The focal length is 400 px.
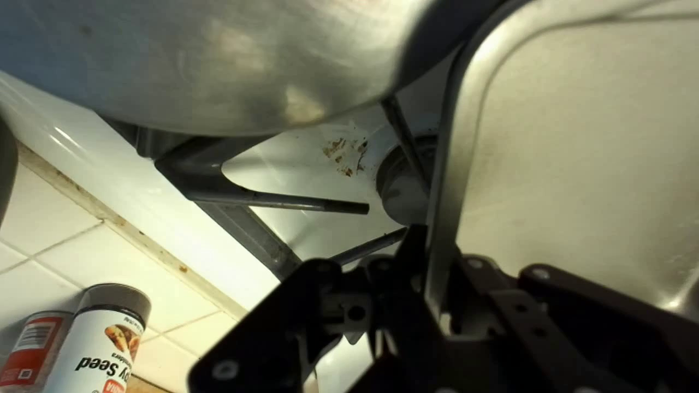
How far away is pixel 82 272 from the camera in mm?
263

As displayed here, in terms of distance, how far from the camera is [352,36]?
0.095m

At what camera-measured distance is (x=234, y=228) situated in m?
0.264

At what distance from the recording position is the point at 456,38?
9.9 cm

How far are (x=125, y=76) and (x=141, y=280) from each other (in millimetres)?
220

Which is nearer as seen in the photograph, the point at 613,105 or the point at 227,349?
the point at 227,349

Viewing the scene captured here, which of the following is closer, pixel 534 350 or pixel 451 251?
pixel 534 350

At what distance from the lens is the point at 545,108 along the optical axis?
0.138 metres

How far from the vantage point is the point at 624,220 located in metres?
0.183

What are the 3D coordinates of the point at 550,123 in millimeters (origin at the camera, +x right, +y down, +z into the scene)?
(70, -27, 142)

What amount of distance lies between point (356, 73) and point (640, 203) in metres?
0.152

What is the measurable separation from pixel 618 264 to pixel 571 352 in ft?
0.509

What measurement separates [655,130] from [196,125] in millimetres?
163

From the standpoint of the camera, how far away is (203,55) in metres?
0.094

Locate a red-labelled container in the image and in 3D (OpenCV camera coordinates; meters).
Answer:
(35, 349), at (-0.209, 0.099, 0.264)

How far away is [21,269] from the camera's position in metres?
0.256

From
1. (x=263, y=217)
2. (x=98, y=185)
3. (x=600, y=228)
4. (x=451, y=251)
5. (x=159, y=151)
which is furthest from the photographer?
(x=263, y=217)

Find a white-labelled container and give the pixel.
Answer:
(96, 344)

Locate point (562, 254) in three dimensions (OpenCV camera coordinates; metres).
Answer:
(0.100, 0.026, 0.192)
